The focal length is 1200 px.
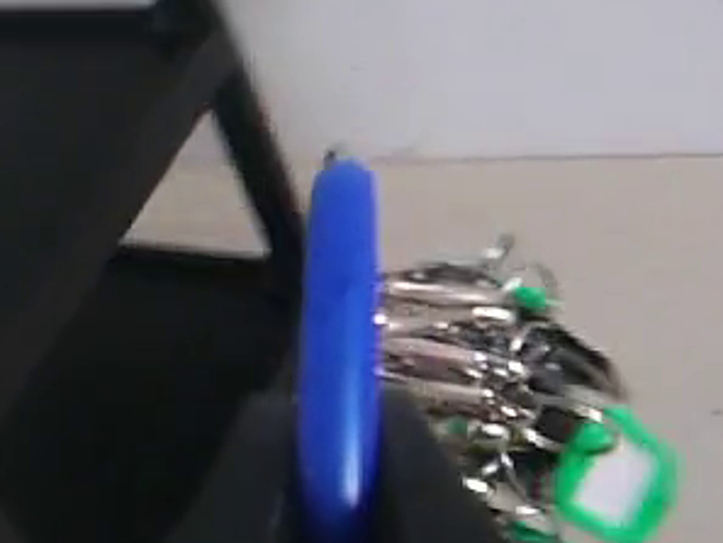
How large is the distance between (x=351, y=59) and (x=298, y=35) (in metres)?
0.031

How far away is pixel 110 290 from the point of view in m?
0.636

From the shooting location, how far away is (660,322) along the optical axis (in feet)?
1.842

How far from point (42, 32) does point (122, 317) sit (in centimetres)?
16.5

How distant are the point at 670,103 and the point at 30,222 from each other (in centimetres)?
33.2

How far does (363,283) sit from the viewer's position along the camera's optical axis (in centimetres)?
10.6

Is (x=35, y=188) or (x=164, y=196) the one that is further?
(x=164, y=196)

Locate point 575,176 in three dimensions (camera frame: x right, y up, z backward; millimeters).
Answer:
(115, 51, -645)

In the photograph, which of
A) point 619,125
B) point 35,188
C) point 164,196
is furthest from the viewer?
point 164,196

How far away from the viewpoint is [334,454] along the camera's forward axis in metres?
0.101

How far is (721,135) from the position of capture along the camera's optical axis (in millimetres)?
605

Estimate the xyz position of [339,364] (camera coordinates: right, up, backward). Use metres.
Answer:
(-0.002, -0.008, -0.102)

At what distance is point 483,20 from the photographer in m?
0.584

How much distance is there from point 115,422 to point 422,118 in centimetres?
22.5

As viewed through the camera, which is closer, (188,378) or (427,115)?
(188,378)

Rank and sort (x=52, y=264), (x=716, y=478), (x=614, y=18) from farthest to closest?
(x=614, y=18) > (x=716, y=478) > (x=52, y=264)

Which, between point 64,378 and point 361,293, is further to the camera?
point 64,378

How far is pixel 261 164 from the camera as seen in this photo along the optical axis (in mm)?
525

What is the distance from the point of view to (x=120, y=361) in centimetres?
59.6

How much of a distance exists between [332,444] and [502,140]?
0.551 m

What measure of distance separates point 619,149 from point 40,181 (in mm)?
319

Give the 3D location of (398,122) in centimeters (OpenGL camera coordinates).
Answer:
(2.0, 8.1, -64.9)

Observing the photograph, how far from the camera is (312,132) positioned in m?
0.670
